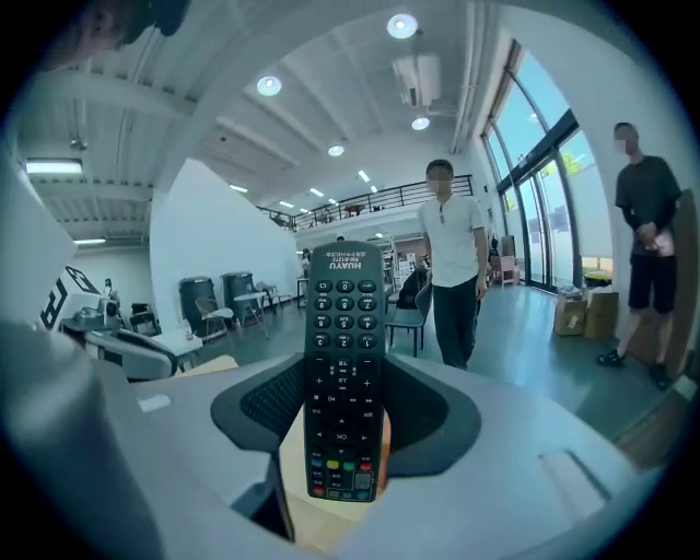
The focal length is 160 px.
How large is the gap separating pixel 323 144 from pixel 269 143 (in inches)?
78.56

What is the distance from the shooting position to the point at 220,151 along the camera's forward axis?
158.37 inches

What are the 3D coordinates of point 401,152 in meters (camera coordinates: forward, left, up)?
(4.908, -1.862, 4.338)

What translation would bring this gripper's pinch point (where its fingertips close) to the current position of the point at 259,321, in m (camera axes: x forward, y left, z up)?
(2.913, 1.785, -0.865)

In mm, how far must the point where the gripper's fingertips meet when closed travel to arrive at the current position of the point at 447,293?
1063

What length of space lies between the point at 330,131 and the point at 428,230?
20.061 feet

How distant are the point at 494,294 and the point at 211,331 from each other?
205.15 inches

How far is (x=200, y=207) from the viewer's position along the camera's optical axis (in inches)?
93.36

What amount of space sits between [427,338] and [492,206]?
4151 mm

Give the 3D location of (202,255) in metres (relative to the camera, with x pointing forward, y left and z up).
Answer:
(2.401, 2.640, 0.359)

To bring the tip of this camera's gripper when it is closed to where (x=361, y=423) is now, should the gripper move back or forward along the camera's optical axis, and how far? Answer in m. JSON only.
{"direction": "back", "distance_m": 0.024}

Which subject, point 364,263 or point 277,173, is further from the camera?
point 277,173

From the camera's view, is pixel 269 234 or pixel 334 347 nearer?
pixel 334 347

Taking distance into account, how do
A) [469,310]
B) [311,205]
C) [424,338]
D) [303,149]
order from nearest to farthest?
[469,310] < [424,338] < [303,149] < [311,205]

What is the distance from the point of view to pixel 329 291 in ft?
0.333

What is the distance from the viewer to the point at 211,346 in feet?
6.617

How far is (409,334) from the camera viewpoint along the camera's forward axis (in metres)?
1.888

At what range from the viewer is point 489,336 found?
1437 mm

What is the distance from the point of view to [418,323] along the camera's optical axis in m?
1.234

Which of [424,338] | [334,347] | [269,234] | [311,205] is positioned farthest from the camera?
[311,205]

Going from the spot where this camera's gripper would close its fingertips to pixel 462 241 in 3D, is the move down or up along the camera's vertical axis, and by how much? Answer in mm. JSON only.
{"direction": "up", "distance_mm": 263}

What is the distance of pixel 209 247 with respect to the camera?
2.554 metres

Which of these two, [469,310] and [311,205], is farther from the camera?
[311,205]

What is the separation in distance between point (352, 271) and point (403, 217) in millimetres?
5862

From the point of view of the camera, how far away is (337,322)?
3.84 inches

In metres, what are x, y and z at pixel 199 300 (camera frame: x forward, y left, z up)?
(2.043, 2.329, -0.389)

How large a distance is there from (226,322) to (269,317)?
2.951 ft
